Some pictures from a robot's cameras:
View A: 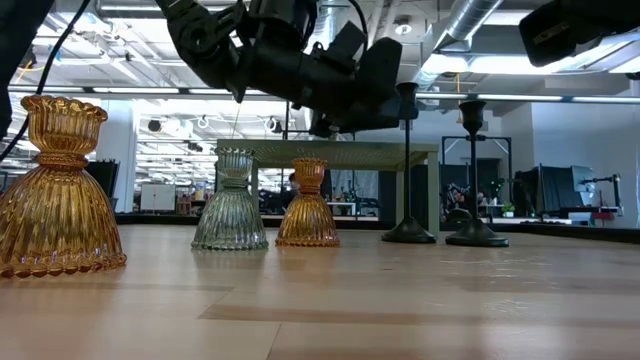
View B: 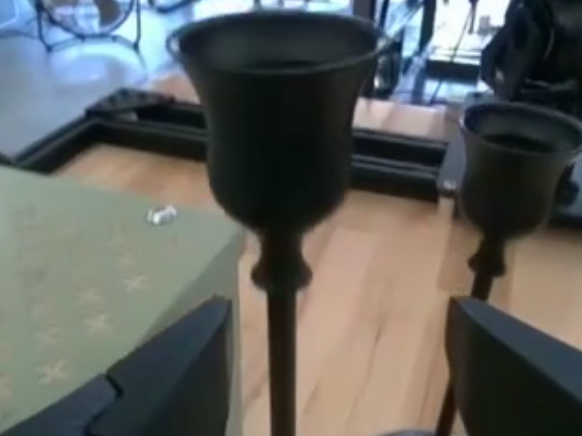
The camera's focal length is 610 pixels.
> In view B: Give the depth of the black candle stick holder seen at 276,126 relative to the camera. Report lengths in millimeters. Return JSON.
{"result_mm": 88}
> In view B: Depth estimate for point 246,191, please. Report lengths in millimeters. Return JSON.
{"result_mm": 96}
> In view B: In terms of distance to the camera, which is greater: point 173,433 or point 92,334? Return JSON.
{"result": "point 92,334"}
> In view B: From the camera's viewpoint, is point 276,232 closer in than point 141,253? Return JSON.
{"result": true}
